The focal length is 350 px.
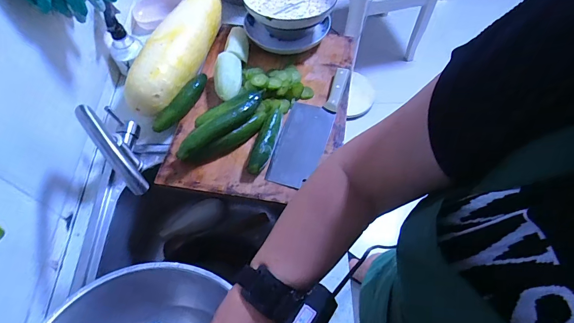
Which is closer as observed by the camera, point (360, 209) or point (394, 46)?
point (360, 209)

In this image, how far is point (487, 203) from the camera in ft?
0.806

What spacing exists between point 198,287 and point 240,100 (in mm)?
332

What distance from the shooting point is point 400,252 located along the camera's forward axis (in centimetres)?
32.3

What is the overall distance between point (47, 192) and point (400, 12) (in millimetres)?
1491

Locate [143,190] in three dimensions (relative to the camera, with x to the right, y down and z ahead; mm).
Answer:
(-201, 40, 488)

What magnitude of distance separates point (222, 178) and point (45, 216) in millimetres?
277

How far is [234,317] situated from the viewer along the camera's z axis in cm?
34.2

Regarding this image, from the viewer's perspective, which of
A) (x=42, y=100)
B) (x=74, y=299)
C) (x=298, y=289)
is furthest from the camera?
(x=42, y=100)

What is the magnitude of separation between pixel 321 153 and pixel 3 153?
0.477m

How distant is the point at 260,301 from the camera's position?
343mm

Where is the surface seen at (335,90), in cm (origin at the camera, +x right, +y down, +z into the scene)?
(9.7, -14.4, 70.4)

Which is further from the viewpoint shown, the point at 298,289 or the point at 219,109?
the point at 219,109

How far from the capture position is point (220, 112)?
631 millimetres

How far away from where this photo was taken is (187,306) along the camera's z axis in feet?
1.843

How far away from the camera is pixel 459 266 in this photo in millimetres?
264

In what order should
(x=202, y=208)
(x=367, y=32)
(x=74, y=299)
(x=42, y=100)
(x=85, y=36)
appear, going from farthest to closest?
(x=367, y=32) → (x=202, y=208) → (x=85, y=36) → (x=42, y=100) → (x=74, y=299)

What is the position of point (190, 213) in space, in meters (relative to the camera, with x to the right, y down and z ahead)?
(-0.216, 0.117, 0.785)

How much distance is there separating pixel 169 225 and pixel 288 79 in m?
0.409

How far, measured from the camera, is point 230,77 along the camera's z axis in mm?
689

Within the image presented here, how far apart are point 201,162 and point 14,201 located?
0.275m

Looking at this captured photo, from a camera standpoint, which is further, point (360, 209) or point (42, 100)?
point (42, 100)

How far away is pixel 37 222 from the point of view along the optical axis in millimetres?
524
